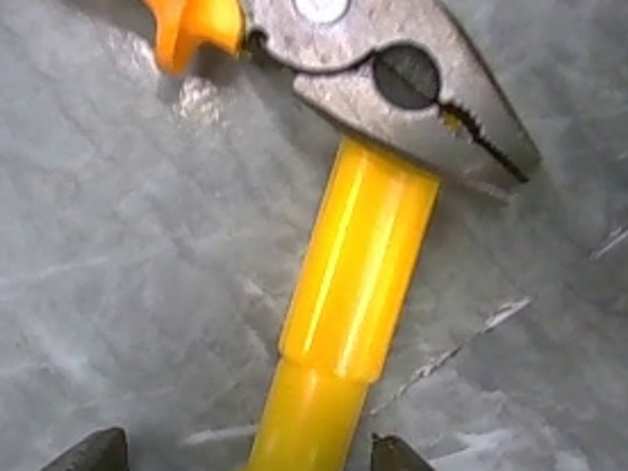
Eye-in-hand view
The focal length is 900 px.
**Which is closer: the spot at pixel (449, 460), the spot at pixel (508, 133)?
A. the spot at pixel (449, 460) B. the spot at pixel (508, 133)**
B

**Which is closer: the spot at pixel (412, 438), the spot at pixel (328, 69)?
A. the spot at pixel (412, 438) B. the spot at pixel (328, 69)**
B

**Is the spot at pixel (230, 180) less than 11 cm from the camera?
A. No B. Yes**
A

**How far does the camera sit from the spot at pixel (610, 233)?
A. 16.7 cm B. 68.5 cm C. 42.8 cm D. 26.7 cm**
A

